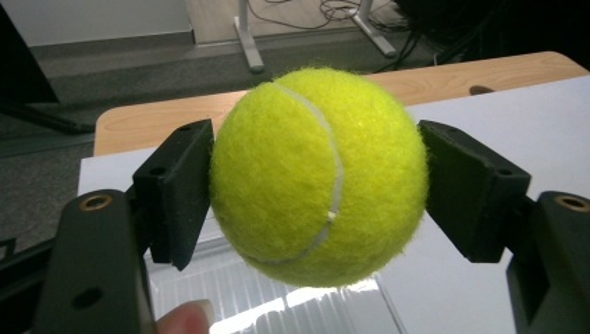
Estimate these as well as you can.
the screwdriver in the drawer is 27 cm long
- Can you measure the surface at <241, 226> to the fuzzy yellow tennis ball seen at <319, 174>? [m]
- approx. 0.029 m
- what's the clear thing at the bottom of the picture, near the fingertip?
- a clear plastic container or tray
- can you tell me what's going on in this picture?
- a black gripper is holding a fuzzy yellow tennis ball over a wooden table with white paper and a clear plastic item on it, with a fingertip showing at the bottom.
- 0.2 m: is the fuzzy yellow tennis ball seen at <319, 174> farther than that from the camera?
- no
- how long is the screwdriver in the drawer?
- the screwdriver in the drawer is 27 cm long.
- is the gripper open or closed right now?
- partly open, around an object
